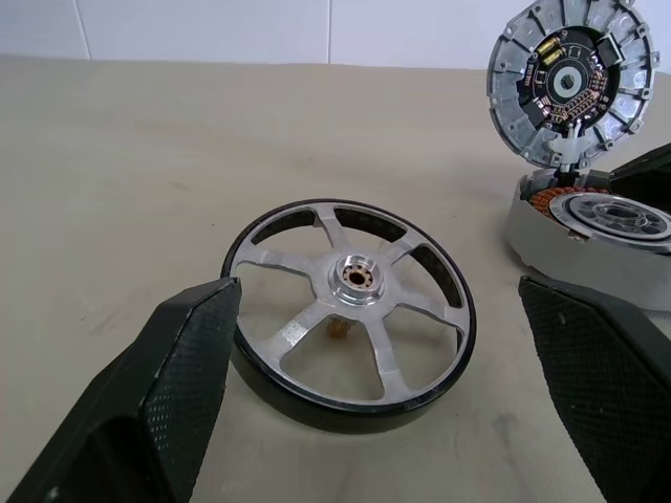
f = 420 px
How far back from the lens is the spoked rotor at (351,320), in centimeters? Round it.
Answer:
13 cm
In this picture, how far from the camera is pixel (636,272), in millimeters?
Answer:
161 mm
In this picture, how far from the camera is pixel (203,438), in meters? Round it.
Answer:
0.08 m
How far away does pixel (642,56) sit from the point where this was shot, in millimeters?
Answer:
212 mm
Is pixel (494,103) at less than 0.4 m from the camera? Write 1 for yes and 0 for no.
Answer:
1
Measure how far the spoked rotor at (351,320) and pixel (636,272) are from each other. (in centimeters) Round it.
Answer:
12 cm
